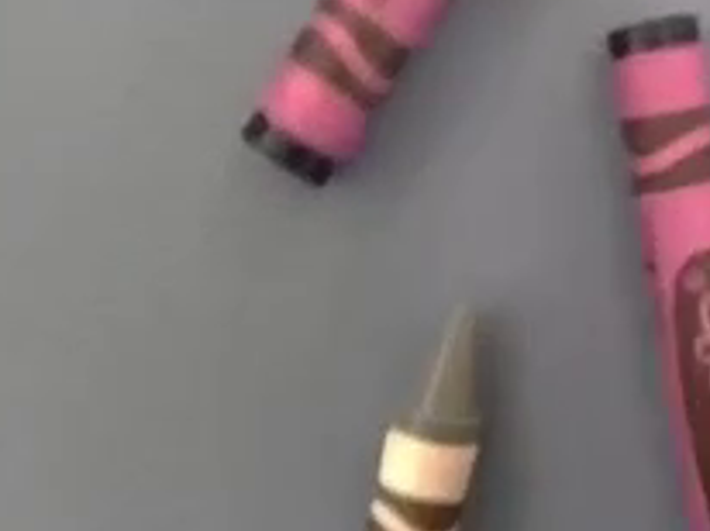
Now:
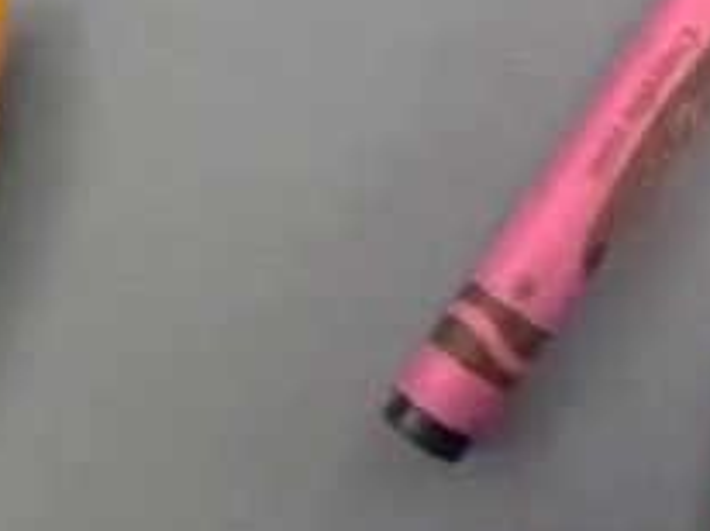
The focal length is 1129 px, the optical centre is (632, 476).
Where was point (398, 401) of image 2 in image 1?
[257, 120]
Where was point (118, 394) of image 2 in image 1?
out of view
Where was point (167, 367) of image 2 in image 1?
[18, 88]
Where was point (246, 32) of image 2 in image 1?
out of view
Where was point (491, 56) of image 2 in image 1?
out of view
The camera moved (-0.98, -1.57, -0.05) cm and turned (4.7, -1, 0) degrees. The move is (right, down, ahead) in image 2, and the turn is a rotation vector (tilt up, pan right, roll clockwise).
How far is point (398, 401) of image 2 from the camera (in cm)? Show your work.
Same point in image 1: (257, 120)
Lens distortion: small
Without the rotation = (257, 120) rotated by (-4.7, 1, 0) degrees = (287, 221)
Shift in y = 221 - 401 = -180 px
Pixels from centre = 221 - 476 = -255 px
Depth = (focal length · move down - pixels from centre · move ahead) / shift = (1129 · (-1.57) - (-255) · (-0.05)) / (-180) = (-1772.53 - 12.75) / (-180) = -1785.28 / (-180) = 9.9 cm
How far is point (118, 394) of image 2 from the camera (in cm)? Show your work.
Same point in image 1: out of view, so can't triangulate
Estimated depth ≈ 10.1 cm
